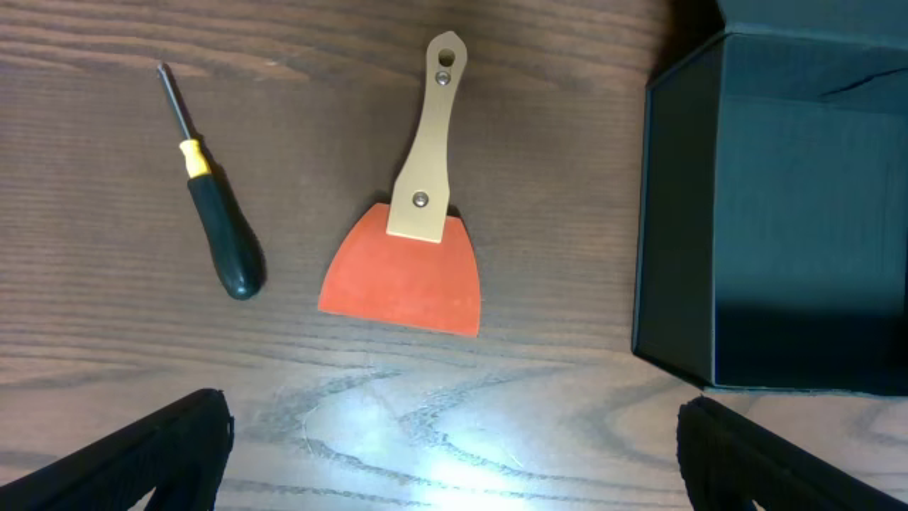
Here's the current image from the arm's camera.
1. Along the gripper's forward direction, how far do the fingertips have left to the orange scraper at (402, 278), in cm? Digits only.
17
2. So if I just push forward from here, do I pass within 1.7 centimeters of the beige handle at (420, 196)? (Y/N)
N
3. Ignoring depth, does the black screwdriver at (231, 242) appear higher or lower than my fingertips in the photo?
higher
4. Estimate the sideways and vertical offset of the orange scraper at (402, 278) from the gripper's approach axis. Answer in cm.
left: 3, down: 6
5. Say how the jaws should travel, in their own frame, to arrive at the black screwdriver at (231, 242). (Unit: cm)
left: 13, down: 4, forward: 17
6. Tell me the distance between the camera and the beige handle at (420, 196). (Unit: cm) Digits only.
28
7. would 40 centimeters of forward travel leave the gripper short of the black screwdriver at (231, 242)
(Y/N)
N
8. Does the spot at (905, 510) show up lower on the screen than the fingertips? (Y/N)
Y
